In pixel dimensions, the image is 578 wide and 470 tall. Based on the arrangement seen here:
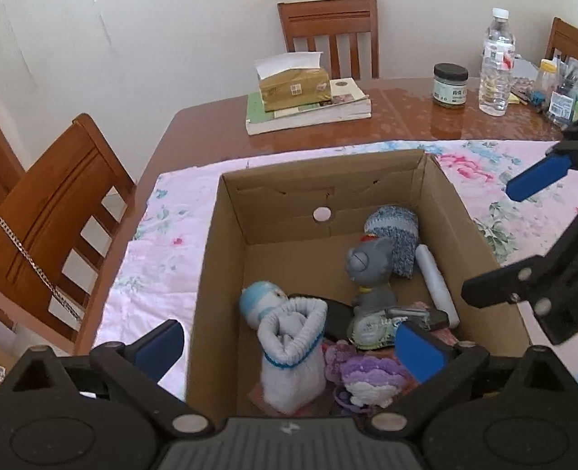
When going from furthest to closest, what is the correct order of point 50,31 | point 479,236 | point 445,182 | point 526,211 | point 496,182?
point 50,31, point 496,182, point 526,211, point 445,182, point 479,236

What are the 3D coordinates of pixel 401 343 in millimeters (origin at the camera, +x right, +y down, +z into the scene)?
(46, 44, 127)

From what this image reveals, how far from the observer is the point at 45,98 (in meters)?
1.297

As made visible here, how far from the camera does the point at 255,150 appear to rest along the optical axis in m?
0.563

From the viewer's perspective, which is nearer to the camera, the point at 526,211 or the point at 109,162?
the point at 526,211

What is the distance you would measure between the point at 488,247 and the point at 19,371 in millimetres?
281

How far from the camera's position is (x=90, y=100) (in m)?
1.351

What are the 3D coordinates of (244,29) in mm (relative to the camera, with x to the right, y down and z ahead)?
(-181, -837, 1191)

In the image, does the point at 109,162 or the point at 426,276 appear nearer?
the point at 426,276

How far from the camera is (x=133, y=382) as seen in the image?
0.234 ft

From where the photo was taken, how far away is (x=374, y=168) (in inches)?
13.18

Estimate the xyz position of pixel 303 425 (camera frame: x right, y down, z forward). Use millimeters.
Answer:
(3, 37, 59)

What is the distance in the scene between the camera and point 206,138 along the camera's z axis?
0.627 metres

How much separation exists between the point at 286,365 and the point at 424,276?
0.171 metres

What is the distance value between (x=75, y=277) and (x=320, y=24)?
47.01 inches

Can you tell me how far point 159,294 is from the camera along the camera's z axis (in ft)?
1.216

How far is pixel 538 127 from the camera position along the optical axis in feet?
1.707

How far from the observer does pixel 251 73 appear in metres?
1.332

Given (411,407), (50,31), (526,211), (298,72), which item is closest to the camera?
(411,407)

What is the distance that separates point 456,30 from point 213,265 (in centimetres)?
149.3

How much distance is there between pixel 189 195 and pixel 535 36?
5.570 feet

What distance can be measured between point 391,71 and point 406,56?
0.098m

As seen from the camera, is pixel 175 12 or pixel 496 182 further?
pixel 175 12
